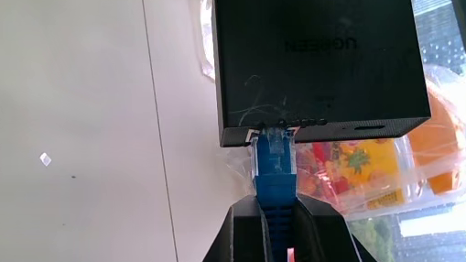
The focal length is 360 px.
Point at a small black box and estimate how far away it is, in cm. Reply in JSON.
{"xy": [316, 52], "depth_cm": 9.4}
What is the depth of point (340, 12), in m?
0.096
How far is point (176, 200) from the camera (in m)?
0.288
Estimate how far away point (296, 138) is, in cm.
9.9
